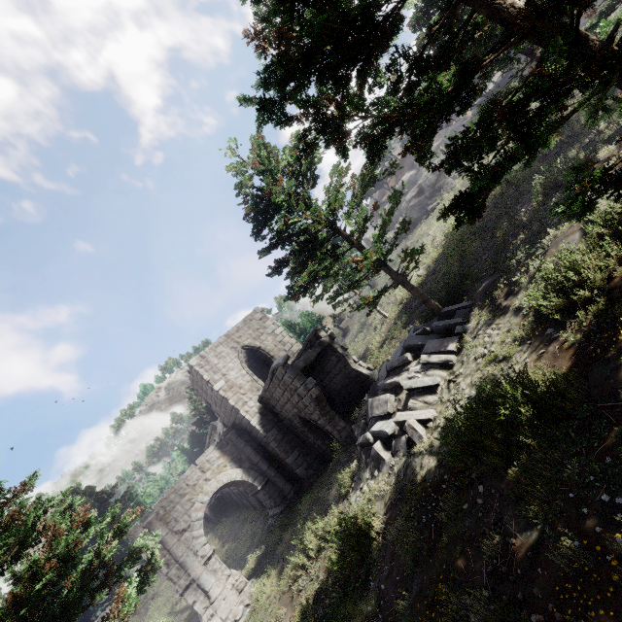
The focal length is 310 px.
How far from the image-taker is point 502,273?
944 cm

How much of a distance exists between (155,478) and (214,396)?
44771 mm

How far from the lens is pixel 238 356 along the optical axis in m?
19.4

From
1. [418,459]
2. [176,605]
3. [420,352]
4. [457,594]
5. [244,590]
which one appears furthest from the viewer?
[176,605]

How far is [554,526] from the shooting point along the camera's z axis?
12.3 feet

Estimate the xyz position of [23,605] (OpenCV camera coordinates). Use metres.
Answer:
(-4.38, 4.50, 4.75)

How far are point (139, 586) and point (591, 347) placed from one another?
1006cm

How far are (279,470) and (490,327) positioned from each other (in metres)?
15.7

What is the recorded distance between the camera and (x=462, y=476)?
5922mm

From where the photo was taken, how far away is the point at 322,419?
14281mm

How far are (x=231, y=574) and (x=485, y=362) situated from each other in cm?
1658

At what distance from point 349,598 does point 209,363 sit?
13979 mm

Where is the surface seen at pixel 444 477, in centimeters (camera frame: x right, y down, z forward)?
(271, 339, 632)

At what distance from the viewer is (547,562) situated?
3.59m

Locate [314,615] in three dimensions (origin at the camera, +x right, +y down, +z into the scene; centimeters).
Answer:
(9, 808, 825)

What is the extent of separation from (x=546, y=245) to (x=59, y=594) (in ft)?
41.2

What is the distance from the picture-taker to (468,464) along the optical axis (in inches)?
226

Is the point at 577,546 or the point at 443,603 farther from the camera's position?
the point at 443,603

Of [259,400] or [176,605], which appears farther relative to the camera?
[176,605]

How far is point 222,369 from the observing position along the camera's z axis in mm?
18719

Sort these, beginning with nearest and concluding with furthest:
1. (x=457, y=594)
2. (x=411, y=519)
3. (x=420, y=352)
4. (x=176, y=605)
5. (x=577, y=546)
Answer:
(x=577, y=546) → (x=457, y=594) → (x=411, y=519) → (x=420, y=352) → (x=176, y=605)

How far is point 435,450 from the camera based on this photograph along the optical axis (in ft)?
23.6

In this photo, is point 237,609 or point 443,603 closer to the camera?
point 443,603
